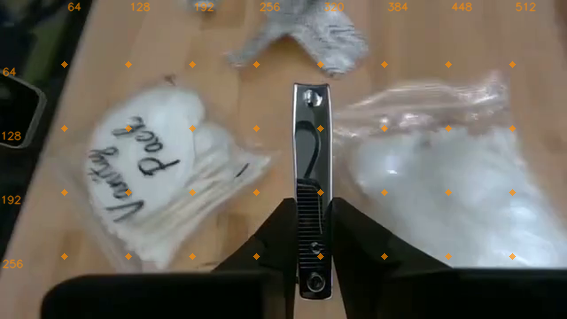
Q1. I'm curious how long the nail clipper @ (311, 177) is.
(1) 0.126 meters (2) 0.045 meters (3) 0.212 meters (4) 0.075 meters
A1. 4

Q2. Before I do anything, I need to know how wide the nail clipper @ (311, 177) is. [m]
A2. 0.013 meters.

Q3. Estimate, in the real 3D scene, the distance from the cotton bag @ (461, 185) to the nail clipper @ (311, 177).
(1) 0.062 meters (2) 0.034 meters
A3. 1

